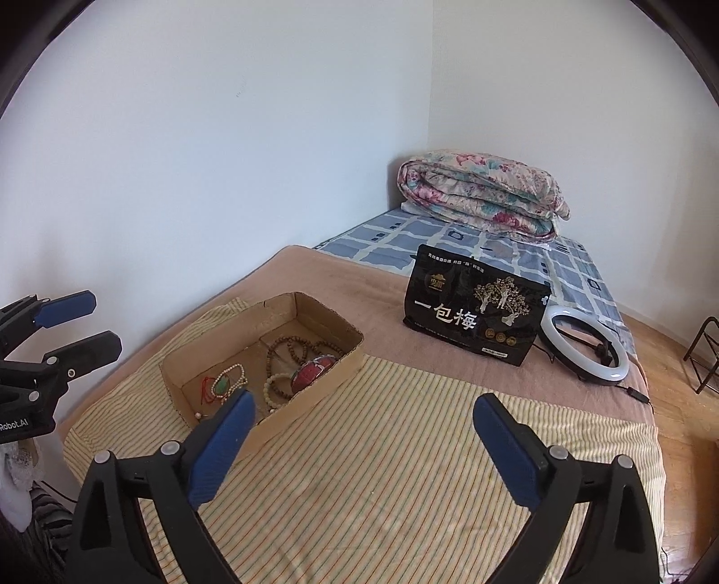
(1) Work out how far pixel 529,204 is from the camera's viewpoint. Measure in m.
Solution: 0.890m
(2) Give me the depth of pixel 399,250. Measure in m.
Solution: 0.807m
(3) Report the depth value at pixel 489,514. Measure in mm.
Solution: 224mm
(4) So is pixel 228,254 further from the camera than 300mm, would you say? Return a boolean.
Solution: True
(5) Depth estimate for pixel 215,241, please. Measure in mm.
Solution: 519mm
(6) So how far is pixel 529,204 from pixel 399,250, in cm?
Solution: 61.1cm
